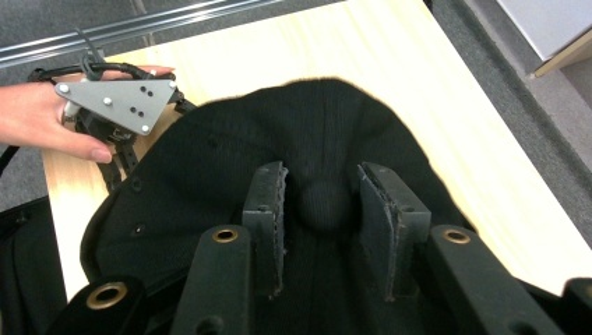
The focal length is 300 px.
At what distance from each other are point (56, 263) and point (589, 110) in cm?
177.1

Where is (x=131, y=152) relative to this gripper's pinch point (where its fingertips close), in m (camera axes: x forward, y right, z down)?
(0.200, -0.178, -0.021)

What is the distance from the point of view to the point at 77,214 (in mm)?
342

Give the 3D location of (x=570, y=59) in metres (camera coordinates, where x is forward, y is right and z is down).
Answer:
(1.222, 1.112, -0.437)

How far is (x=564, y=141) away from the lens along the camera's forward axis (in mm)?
1185

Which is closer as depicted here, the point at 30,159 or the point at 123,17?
the point at 30,159

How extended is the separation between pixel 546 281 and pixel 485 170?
151 mm

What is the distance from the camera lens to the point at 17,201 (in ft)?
3.027

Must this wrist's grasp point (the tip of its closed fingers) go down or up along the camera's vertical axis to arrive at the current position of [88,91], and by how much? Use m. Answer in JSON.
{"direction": "up", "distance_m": 0.065}

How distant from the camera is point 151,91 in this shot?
0.890 feet

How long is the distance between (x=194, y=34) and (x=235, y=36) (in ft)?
2.791

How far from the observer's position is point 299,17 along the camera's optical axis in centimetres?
47.3

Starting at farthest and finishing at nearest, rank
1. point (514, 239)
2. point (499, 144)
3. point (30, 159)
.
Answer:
point (30, 159) > point (499, 144) > point (514, 239)

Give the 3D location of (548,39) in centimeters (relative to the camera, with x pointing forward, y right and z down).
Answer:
(117.9, 98.7, -49.8)

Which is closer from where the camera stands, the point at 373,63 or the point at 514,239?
the point at 514,239

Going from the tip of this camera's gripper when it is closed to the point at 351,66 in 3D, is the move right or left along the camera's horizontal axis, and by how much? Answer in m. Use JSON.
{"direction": "right", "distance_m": 0.074}

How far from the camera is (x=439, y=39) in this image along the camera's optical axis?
19.20 inches

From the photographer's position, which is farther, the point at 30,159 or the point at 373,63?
the point at 30,159

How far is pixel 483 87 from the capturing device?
1.236m

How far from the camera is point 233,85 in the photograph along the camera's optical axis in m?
0.419

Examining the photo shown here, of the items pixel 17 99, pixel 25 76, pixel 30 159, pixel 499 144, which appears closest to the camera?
pixel 17 99

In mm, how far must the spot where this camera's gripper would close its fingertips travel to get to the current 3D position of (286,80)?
344

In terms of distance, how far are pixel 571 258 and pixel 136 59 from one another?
0.635 meters

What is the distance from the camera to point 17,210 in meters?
0.475

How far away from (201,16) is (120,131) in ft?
3.533

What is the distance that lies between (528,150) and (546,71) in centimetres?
37.4

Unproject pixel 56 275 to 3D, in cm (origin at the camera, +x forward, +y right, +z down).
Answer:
(37.1, -29.5, 13.4)
